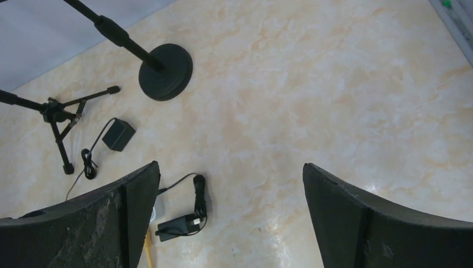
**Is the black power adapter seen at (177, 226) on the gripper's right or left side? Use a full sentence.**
From the hand's current position, the black power adapter seen at (177, 226) is to the left.

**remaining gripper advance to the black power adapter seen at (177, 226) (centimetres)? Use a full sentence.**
The forward offset of the black power adapter seen at (177, 226) from the gripper's fingertips along the tool axis is 4.1 centimeters.

